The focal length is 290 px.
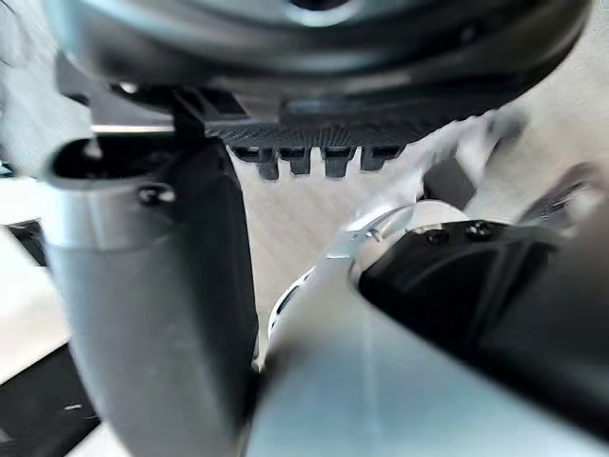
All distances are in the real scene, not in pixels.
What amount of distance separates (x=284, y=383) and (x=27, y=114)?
4.868 feet

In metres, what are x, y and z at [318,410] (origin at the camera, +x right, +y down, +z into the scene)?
(0.001, 0.039, 0.062)

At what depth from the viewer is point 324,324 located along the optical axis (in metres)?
0.09

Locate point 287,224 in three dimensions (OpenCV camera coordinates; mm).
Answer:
(-65, -22, 785)

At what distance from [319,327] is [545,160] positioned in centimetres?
68.3

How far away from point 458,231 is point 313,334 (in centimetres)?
5.3

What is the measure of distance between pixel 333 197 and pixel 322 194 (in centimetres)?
3.0

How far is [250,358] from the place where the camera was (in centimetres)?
6.6

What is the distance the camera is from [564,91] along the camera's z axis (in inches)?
20.83

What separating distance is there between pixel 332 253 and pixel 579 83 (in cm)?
66.9

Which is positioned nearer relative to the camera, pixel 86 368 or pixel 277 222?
pixel 86 368

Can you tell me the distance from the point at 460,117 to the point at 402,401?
0.07 m

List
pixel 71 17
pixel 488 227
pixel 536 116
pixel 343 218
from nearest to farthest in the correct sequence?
pixel 71 17
pixel 488 227
pixel 536 116
pixel 343 218

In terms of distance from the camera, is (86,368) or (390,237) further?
(390,237)

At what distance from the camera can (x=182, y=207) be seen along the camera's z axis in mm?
45

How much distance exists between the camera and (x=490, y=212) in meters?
0.62

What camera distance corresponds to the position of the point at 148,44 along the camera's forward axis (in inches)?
1.58

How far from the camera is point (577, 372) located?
0.06m

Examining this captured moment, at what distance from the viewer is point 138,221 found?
0.134 feet

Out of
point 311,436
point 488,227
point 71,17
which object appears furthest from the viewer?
point 488,227

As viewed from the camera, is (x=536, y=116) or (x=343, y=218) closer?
(x=536, y=116)

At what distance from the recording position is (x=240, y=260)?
0.197ft

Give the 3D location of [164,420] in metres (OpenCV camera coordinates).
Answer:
(-0.028, 0.036, 0.055)
